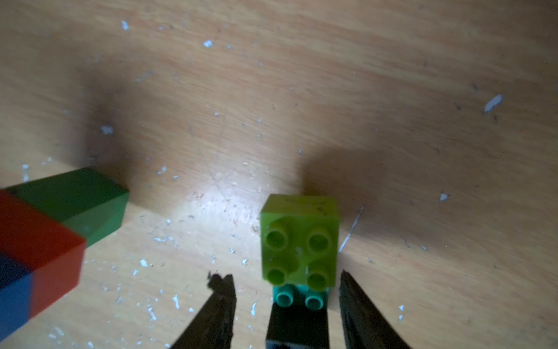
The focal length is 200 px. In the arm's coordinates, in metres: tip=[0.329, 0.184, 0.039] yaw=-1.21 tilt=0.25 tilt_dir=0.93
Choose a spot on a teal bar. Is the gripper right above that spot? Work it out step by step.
Teal bar: pixel (299, 299)
Where the gripper would land: (290, 246)
Error right in the picture: about 0.008 m
Error up in the picture: about -0.016 m
Picture right, in the arm's axes = (cos(yaw), sin(yaw)) = (cos(-1.21), sin(-1.21)) = (0.353, -0.936)
Picture up, in the arm's axes = (-sin(yaw), cos(yaw)) = (0.936, 0.353)
Move = error right * picture right + error up * picture up = 0.008 * (0.353, -0.936) + (-0.016) * (0.936, 0.353) = (-0.012, -0.013) m
Goal = tip + move = (0.329, 0.184) + (-0.012, -0.013) = (0.317, 0.171) m
Distance to move = sqrt((-0.012)^2 + (-0.013)^2) = 0.018 m
Lined up (within 0.02 m)? 0.018 < 0.02, so yes
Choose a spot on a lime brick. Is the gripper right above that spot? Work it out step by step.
Lime brick: pixel (299, 239)
Where the gripper would land: (290, 246)
Error right in the picture: about 0.008 m
Error up in the picture: about 0.030 m
Picture right, in the arm's axes = (cos(yaw), sin(yaw)) = (cos(-1.21), sin(-1.21)) = (0.353, -0.936)
Picture up, in the arm's axes = (-sin(yaw), cos(yaw)) = (0.936, 0.353)
Move = error right * picture right + error up * picture up = 0.008 * (0.353, -0.936) + 0.030 * (0.936, 0.353) = (0.031, 0.003) m
Goal = tip + move = (0.329, 0.184) + (0.031, 0.003) = (0.360, 0.187) m
Distance to move = sqrt(0.031^2 + 0.003^2) = 0.031 m
Lined up (within 0.02 m)? 0.031 >= 0.02, so no
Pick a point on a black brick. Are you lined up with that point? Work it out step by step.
Black brick: pixel (297, 327)
Where the gripper would land: (290, 246)
Error right in the picture: about 0.008 m
Error up in the picture: about -0.022 m
Picture right, in the arm's axes = (cos(yaw), sin(yaw)) = (cos(-1.21), sin(-1.21)) = (0.353, -0.936)
Picture up, in the arm's axes = (-sin(yaw), cos(yaw)) = (0.936, 0.353)
Move = error right * picture right + error up * picture up = 0.008 * (0.353, -0.936) + (-0.022) * (0.936, 0.353) = (-0.018, -0.015) m
Goal = tip + move = (0.329, 0.184) + (-0.018, -0.015) = (0.311, 0.169) m
Distance to move = sqrt((-0.018)^2 + (-0.015)^2) = 0.023 m
Lined up (within 0.02 m)? 0.023 >= 0.02, so no
